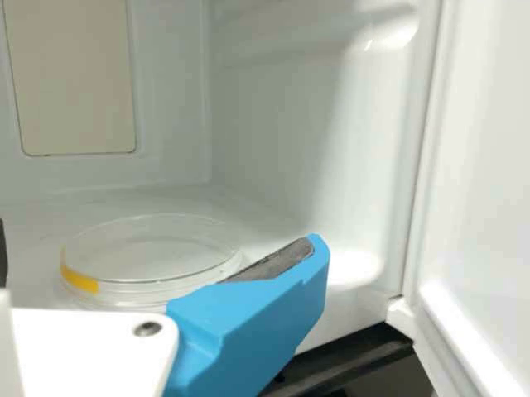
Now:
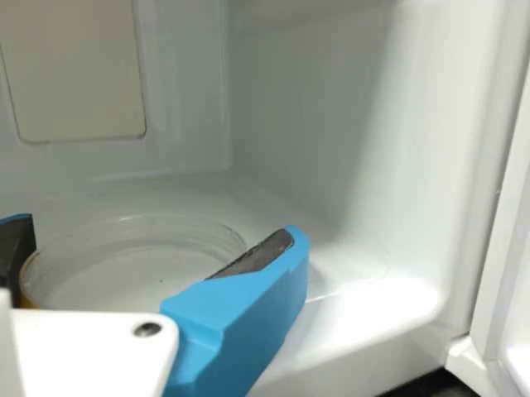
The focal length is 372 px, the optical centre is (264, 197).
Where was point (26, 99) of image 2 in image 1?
[35, 134]
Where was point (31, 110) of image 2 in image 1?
[39, 143]
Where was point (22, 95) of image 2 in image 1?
[32, 130]
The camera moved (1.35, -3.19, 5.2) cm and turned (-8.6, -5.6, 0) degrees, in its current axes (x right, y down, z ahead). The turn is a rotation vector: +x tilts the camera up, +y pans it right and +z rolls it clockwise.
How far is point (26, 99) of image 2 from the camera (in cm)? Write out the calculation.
Match in image 1: (35, 134)
Lens distortion: small
With the camera's turn undone = (35, 134) rotated by (8.6, 5.6, 0) degrees = (75, 80)
Disparity in x = 75 − 26 = 49 px
Pixels from centre = 75 − 264 = -189 px
Depth = (focal length × move right − pixels from centre × move ahead) ÷ disparity = (372 × 1.35 − (-189) × 5.2) ÷ 49 = (502.2 − (-982.8)) ÷ 49 = 1485 ÷ 49 = 30.3 cm
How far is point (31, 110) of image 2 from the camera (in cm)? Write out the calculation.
Match in image 1: (39, 143)
Lens distortion: small
With the camera's turn undone = (39, 143) rotated by (8.6, 5.6, 0) degrees = (80, 89)
Disparity in x = 80 − 31 = 49 px
Pixels from centre = 80 − 264 = -184 px
Depth = (focal length × move right − pixels from centre × move ahead) ÷ disparity = (372 × 1.35 − (-184) × 5.2) ÷ 49 = (502.2 − (-956.8)) ÷ 49 = 1459 ÷ 49 = 29.8 cm
